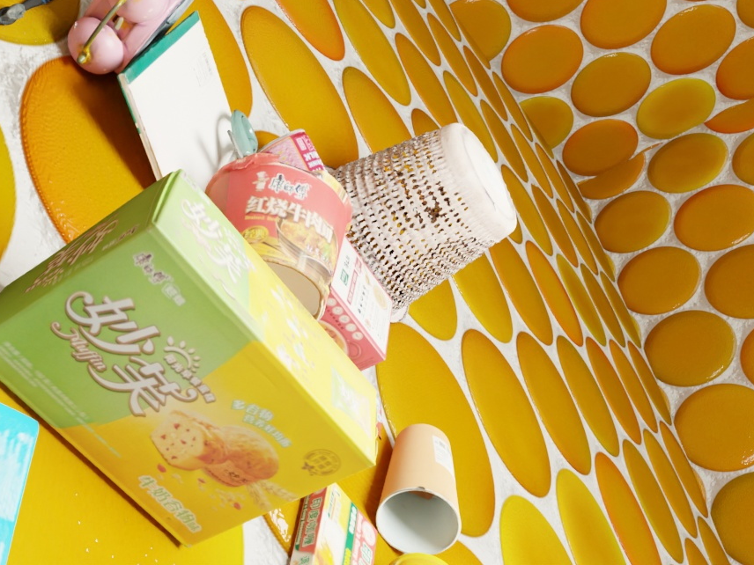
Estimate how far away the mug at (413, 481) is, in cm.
80.4
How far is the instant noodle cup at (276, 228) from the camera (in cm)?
71.1
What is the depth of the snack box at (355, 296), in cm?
88.8
